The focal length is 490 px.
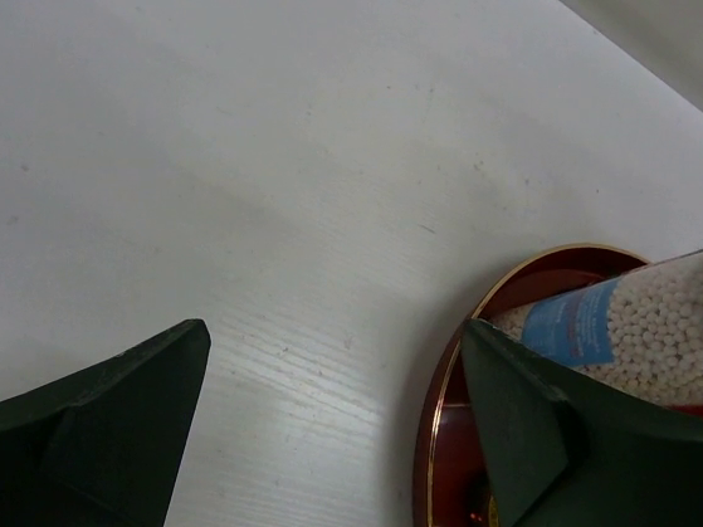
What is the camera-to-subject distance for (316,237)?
10.33 inches

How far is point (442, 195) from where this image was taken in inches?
12.15

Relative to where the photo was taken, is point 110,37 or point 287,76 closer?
point 110,37

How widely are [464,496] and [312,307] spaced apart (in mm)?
127

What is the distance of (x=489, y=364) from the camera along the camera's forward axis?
119mm

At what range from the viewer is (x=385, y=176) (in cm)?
29.3

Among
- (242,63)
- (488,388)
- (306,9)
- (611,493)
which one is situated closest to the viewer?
(611,493)

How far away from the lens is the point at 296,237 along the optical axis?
257 millimetres

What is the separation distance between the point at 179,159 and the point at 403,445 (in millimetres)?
184

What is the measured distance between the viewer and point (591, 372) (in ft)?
0.695

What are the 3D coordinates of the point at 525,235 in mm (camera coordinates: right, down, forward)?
(117, -19, 331)

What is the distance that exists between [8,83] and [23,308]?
0.103 meters

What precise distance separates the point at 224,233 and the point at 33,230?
3.18 inches

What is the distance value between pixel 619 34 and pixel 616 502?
51.4 cm

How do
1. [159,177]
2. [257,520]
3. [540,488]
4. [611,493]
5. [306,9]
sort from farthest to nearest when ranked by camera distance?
[306,9] > [159,177] > [257,520] > [540,488] > [611,493]

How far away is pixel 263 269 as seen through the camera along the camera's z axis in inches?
9.63

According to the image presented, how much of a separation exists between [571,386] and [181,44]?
0.255 metres

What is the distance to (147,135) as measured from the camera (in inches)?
9.37

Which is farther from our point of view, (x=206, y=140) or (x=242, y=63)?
(x=242, y=63)

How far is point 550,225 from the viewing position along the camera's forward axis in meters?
0.345

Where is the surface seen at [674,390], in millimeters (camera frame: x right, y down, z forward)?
(125, 49, 188)

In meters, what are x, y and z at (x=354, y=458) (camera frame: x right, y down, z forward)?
(0.001, 0.096, 0.238)

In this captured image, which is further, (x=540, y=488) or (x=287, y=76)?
(x=287, y=76)
